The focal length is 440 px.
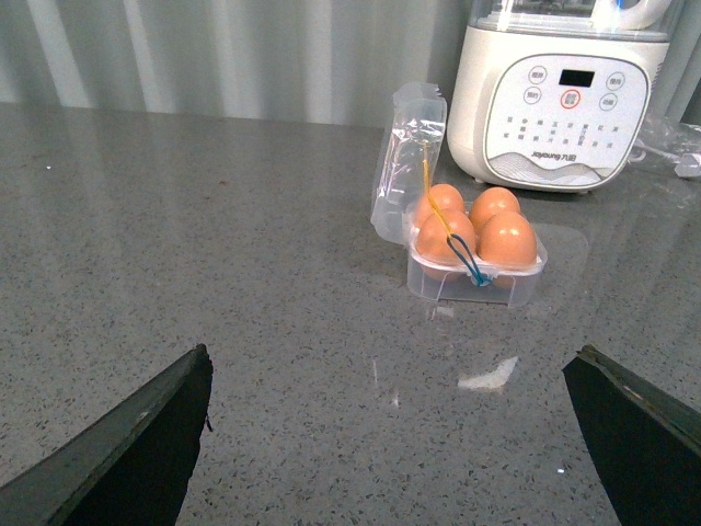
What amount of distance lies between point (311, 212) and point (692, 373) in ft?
1.094

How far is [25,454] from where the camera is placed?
20.8 centimetres

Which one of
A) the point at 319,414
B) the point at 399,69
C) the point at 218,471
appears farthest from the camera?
the point at 399,69

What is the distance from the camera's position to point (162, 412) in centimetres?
7.7

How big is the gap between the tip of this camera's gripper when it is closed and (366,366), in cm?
17.0

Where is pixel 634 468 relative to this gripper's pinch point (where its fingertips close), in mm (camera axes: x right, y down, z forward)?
(44, 16, -21)

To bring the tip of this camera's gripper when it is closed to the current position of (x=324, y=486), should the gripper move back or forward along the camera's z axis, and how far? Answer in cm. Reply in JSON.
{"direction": "forward", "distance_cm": 10.0}

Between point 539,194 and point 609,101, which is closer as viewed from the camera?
point 609,101

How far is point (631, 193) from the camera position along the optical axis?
1.758 ft

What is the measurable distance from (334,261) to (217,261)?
0.097 meters

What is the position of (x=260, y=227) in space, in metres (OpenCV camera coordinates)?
(-0.085, -0.040, 0.415)

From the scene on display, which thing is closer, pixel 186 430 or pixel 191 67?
pixel 186 430

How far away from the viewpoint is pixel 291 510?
192 millimetres

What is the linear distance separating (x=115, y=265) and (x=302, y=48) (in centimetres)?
50.0

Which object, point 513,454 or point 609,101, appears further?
point 609,101

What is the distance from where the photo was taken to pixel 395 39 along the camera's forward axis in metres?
0.671

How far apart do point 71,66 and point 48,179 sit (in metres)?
0.369

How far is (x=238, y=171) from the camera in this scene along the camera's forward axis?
1.757 ft

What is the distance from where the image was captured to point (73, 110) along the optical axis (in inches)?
29.55

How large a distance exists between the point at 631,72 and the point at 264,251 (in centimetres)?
38.7

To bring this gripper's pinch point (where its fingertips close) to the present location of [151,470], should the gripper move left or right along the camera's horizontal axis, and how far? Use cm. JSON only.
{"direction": "left", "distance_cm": 4.3}

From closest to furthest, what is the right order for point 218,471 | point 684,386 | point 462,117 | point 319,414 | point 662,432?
point 662,432 → point 218,471 → point 319,414 → point 684,386 → point 462,117

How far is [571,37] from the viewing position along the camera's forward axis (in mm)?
413

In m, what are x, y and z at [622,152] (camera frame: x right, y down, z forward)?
(0.286, -0.123, 0.455)

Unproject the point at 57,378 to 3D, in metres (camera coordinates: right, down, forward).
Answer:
(-0.168, 0.062, 0.248)

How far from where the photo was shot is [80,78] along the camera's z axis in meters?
0.746

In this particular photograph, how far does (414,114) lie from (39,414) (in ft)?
0.871
